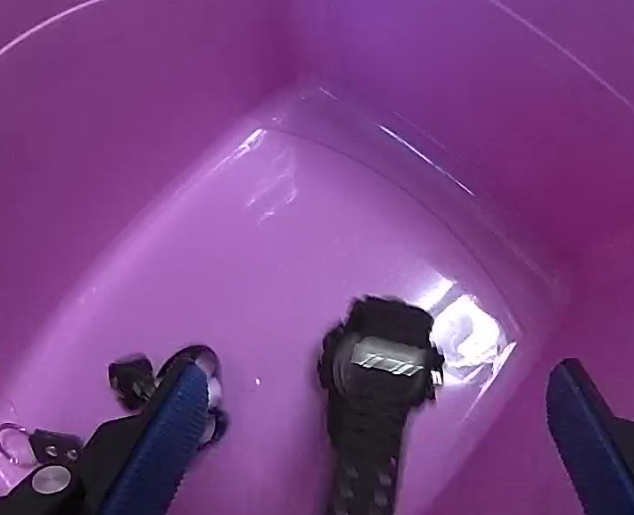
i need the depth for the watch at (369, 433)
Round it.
~9 inches
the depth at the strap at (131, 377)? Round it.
~10 inches
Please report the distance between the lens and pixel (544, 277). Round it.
~10 inches
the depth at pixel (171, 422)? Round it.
~4 inches
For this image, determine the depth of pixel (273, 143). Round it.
~12 inches
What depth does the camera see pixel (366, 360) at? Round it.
~9 inches
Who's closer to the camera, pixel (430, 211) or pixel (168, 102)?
pixel (168, 102)
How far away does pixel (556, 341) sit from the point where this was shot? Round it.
~9 inches
